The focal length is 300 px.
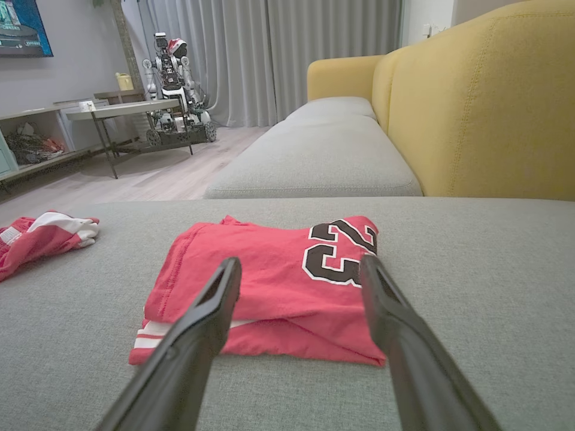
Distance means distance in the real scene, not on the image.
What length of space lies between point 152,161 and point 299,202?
248.1cm

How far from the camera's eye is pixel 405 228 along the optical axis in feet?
1.28

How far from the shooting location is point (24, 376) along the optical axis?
24.6cm

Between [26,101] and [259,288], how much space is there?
3.15 m

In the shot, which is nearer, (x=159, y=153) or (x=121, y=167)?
(x=121, y=167)

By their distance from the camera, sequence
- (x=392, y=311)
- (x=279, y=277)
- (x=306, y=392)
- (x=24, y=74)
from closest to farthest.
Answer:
1. (x=392, y=311)
2. (x=306, y=392)
3. (x=279, y=277)
4. (x=24, y=74)

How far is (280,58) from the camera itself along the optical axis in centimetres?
375.7

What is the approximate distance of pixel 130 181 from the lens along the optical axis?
7.108 feet

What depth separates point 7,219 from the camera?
1.68 metres

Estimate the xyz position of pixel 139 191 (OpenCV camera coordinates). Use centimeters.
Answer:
(-94.2, -14.8, 192.0)

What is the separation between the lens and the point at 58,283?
35.2 cm

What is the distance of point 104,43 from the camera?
127.74 inches

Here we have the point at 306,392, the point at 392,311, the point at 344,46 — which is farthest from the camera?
the point at 344,46

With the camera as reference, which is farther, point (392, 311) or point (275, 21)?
point (275, 21)

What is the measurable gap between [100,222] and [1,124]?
2523 mm

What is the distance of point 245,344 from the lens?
23.3 centimetres

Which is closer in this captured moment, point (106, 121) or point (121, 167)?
point (121, 167)

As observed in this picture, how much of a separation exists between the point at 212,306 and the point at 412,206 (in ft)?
1.44

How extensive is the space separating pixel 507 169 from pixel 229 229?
570mm

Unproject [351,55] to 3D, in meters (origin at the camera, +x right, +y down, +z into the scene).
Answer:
(0.752, -1.881, 3.594)

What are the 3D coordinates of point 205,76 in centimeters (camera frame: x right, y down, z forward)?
(-106.6, -180.4, 402.0)

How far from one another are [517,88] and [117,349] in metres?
0.71

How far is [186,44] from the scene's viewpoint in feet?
11.91
